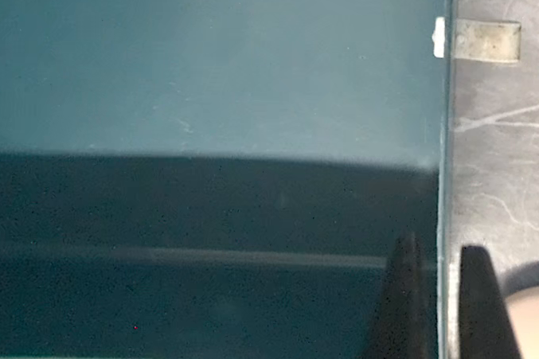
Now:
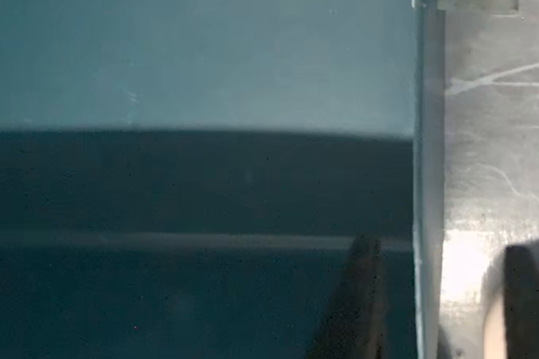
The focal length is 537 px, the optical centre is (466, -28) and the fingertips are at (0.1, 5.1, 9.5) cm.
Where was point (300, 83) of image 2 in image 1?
[329, 119]
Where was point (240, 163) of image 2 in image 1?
[275, 188]
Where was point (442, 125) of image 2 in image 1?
[452, 158]
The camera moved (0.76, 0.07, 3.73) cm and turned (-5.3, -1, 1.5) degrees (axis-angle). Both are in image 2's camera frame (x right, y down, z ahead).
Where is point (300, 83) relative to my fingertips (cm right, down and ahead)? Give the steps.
Match in image 1: (329, 119)
Lens distortion: small
Corrected for the turn = (329, 119) rotated by (5.3, 1, -1.5) degrees = (345, 70)
Parallax in x = 345 - 300 = 45 px
Pixels from centre = 345 - 466 = -121 px
Depth = (focal length * move right - pixels from centre * move ahead) / parallax = (537 * 0.76 - (-121) * 3.73) / 45 = (408.12 - (-451.33)) / 45 = 859.45 / 45 = 19.1 cm
Right of the camera: about -5.9 cm
Down from the camera: about 3.7 cm
From the fingertips = (right, down, depth) - fingertips = (-5.9, 3.7, 19.1) - (0.1, 5.1, 9.5) = (-6.0, -1.4, 9.6) cm
Would the fingertips close on that exact spot? no
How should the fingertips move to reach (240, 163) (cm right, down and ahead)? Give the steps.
Match in image 1: (275, 188)
Lens distortion: small
Corrected for the turn = (275, 188) rotated by (5.3, 1, -1.5) degrees = (296, 136)
Parallax in x = 296 - 240 = 56 px
Pixels from centre = 296 - 466 = -170 px
Depth = (focal length * move right - pixels from centre * move ahead) / parallax = (537 * 0.76 - (-170) * 3.73) / 56 = (408.12 - (-634.1)) / 56 = 1042.22 / 56 = 18.6 cm
Right of the camera: about -7.9 cm
Down from the camera: about 6.2 cm
From the fingertips = (right, down, depth) - fingertips = (-7.9, 6.2, 18.6) - (0.1, 5.1, 9.5) = (-8.0, 1.1, 9.1) cm
Would the fingertips close on that exact spot? no
